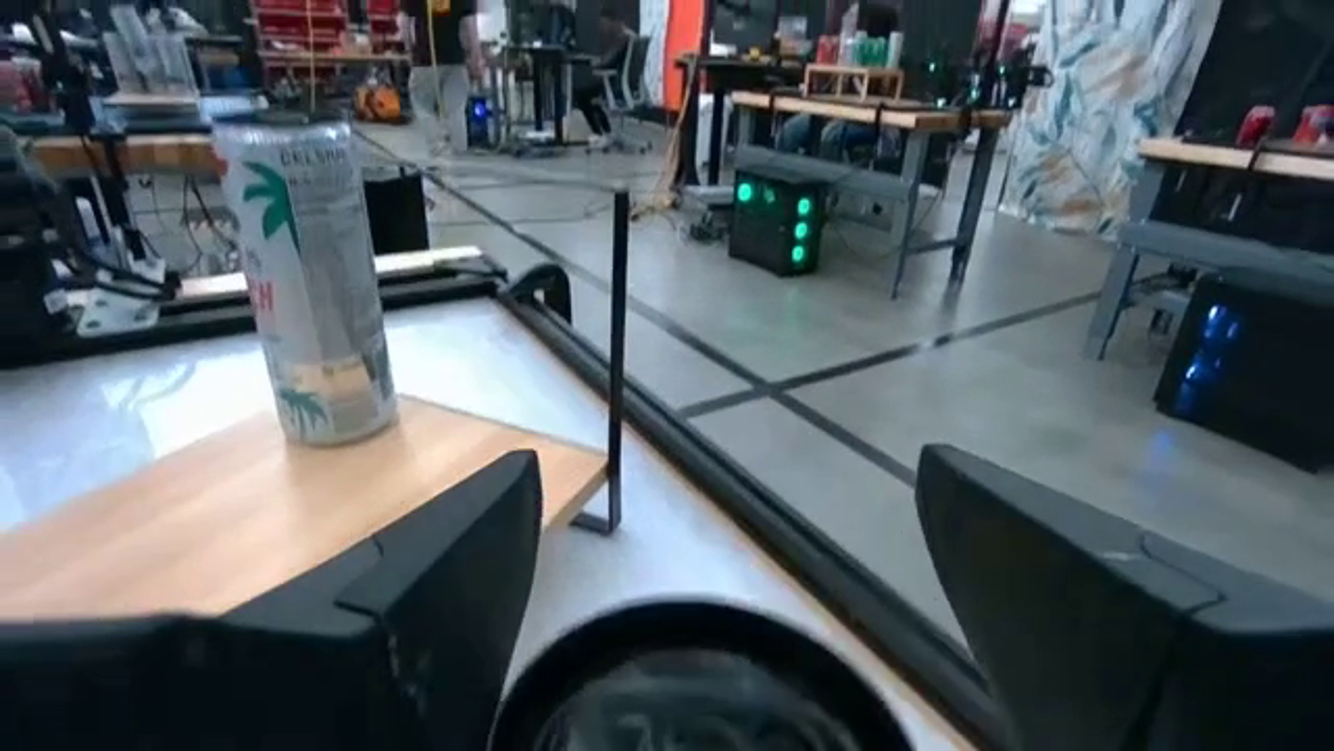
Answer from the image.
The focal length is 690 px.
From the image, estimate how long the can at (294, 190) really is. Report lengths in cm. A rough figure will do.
15 centimeters
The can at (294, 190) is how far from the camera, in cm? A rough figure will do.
29 centimeters
